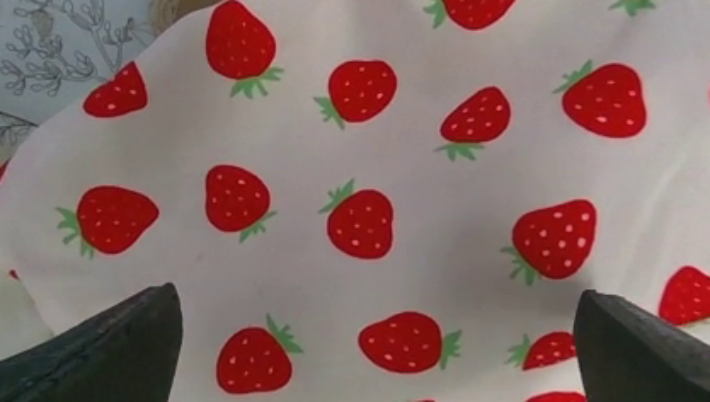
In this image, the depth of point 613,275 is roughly 15.6 cm.
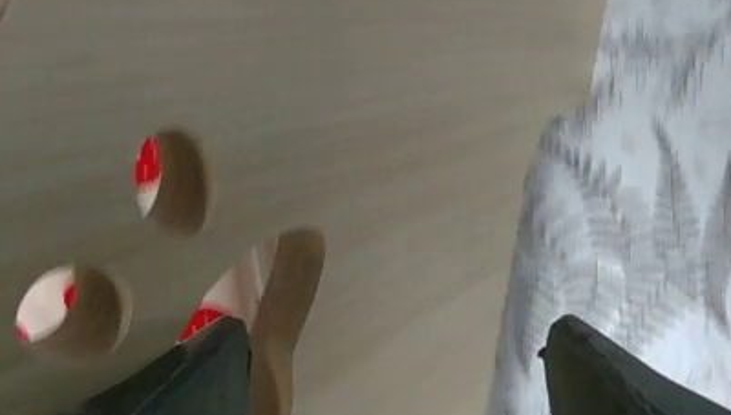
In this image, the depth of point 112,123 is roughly 10.6 cm.
